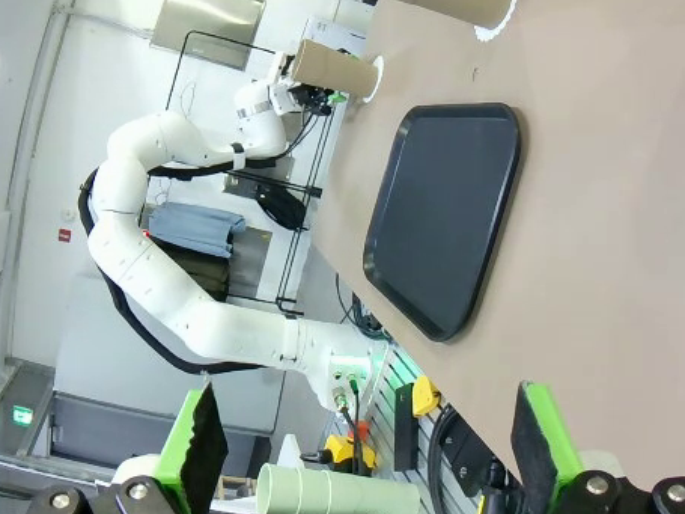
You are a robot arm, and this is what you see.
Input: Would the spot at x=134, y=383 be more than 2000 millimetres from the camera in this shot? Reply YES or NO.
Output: YES
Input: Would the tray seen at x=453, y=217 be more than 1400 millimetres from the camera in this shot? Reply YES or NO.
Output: NO
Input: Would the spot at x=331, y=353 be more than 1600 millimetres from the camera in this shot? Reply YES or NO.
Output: NO
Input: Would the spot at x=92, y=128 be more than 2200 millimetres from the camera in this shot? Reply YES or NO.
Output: YES
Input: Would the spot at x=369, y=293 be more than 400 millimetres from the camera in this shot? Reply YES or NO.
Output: YES
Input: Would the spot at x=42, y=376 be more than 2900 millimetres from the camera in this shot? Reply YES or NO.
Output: YES
